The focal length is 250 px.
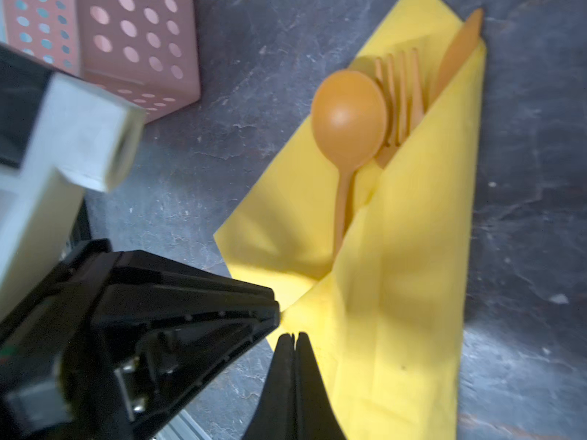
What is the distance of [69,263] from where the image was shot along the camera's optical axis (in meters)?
0.121

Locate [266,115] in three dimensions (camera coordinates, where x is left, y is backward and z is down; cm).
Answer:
(1.9, -16.8, -6.8)

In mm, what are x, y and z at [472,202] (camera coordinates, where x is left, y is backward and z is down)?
(-79, -107, -7)

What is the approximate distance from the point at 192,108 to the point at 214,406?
26.6 cm

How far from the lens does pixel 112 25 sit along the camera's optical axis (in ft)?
0.483

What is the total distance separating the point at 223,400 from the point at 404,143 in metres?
0.256

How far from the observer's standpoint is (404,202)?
0.349 feet

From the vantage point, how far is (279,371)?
0.075m

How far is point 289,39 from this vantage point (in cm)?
15.0

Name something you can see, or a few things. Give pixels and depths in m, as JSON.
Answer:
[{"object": "fork", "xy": [402, 95], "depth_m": 0.111}, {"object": "orange spoon", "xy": [349, 114], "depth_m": 0.119}, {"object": "knife", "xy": [460, 50], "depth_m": 0.098}]

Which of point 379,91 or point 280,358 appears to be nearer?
point 280,358

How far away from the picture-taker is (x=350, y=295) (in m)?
0.119

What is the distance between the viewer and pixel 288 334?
9.2 cm

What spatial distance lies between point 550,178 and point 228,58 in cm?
19.9

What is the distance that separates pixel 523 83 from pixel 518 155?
0.026 metres

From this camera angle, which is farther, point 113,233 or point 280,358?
point 113,233

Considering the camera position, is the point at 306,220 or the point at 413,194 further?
the point at 306,220

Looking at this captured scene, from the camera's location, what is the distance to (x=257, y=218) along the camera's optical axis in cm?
18.2
